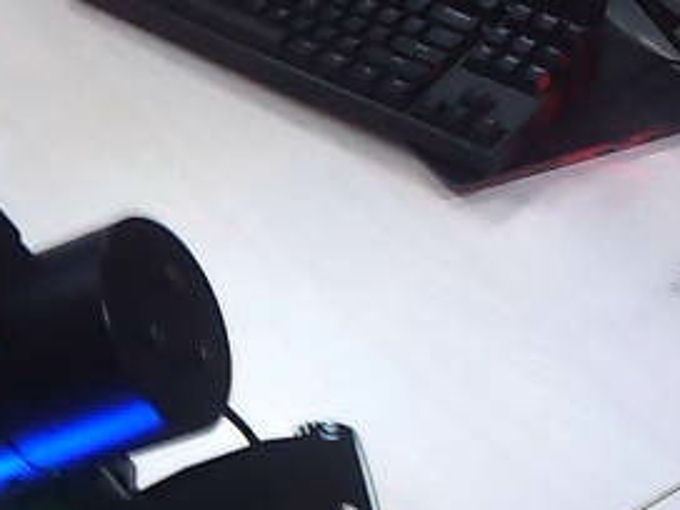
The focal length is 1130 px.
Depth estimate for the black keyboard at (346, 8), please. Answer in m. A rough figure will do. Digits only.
0.76

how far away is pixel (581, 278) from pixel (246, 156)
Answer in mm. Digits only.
222

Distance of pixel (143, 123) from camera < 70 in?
yes

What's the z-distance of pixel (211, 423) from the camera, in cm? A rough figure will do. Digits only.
31

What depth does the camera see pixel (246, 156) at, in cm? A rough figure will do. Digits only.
72

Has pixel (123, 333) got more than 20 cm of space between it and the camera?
yes

